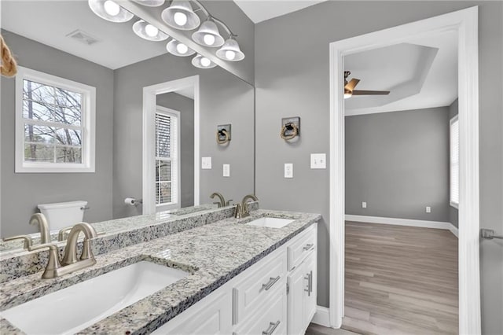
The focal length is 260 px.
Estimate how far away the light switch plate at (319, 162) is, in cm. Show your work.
Opposite edges: (310, 161), (326, 161)
Physical size: about 13.3 cm
Size in pixels = 326 - 310 = 16 px
Distance from the camera = focal length * physical size / size in pixels = 260 * 13.3 / 16 = 216.1 cm
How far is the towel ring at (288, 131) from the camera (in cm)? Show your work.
Opposite edges: (289, 122), (288, 140)
Physical size: about 16.0 cm
Size in pixels = sqrt((289 - 288)^2 + (140 - 122)^2) = 18 px
Distance from the camera = focal length * physical size / size in pixels = 260 * 16.0 / 18 = 231.1 cm
